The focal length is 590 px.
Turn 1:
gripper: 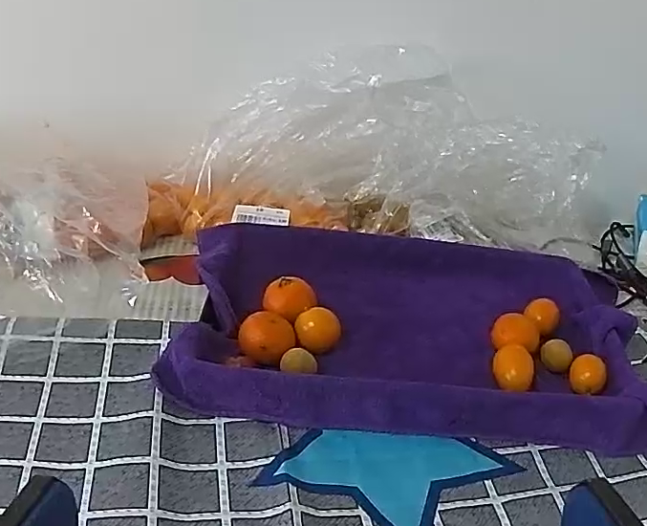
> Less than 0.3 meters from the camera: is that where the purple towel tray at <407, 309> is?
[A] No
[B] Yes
[A]
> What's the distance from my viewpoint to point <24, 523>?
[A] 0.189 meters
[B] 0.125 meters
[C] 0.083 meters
[C]
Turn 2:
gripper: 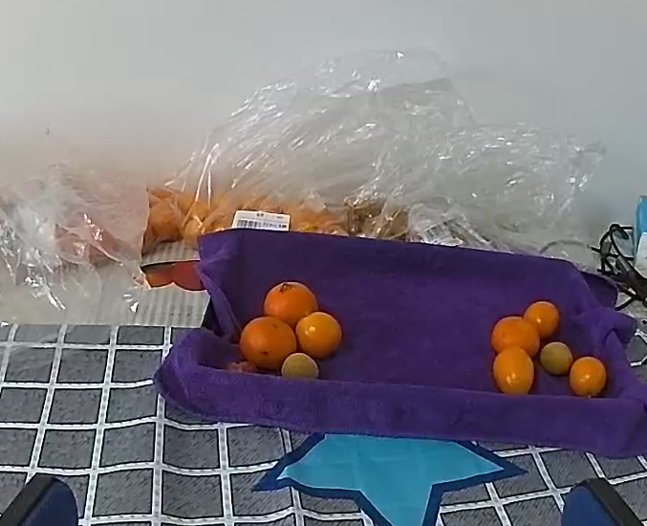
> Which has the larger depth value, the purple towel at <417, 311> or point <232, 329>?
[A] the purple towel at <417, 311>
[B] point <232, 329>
[A]
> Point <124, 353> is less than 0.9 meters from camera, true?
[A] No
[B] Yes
[B]
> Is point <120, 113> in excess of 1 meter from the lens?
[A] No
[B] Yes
[A]
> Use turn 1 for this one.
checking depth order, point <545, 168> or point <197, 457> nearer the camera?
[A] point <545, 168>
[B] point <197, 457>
[B]
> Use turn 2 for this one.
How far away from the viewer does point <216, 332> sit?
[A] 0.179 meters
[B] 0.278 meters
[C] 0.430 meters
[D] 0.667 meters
[C]
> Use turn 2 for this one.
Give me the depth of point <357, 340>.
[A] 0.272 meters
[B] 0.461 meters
[B]
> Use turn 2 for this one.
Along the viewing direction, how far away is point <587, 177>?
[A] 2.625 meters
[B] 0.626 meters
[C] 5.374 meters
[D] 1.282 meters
[B]
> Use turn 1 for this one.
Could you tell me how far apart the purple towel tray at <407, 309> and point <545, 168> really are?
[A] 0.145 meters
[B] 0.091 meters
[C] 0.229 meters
[C]
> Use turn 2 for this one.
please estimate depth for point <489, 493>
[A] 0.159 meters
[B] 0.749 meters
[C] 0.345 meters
[C]
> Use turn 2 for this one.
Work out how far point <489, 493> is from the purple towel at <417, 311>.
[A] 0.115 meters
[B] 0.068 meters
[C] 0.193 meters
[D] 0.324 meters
[C]
